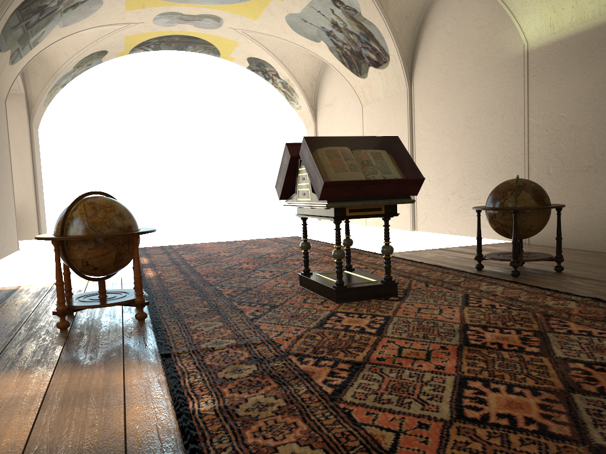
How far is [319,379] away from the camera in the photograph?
3662mm

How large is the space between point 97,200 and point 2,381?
227 cm

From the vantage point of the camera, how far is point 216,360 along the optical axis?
165 inches

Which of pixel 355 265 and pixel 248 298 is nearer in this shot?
pixel 248 298

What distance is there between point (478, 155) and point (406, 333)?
9.17 meters

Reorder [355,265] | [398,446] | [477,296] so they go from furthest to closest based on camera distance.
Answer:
[355,265] > [477,296] > [398,446]

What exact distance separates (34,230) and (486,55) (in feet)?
53.0

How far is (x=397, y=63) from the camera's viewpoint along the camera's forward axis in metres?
15.3

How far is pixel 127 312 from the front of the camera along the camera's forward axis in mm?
6207

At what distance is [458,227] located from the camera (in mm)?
13695

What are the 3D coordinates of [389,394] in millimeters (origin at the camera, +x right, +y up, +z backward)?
(553, -1003, -3345)

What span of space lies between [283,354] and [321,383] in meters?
0.72

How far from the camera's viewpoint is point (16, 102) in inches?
733

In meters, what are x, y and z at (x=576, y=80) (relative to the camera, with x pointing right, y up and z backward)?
(5.12, 2.94, -9.81)

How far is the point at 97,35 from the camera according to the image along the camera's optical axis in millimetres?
18022

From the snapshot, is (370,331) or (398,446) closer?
(398,446)

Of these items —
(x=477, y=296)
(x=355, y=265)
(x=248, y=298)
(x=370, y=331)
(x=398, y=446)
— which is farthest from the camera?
(x=355, y=265)

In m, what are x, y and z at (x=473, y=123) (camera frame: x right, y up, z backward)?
(4.18, 2.80, -12.84)

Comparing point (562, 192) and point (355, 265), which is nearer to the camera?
point (355, 265)

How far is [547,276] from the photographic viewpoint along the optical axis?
288 inches

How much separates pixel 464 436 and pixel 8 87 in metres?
15.8

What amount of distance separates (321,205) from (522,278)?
129 inches

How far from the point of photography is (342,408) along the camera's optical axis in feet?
10.4
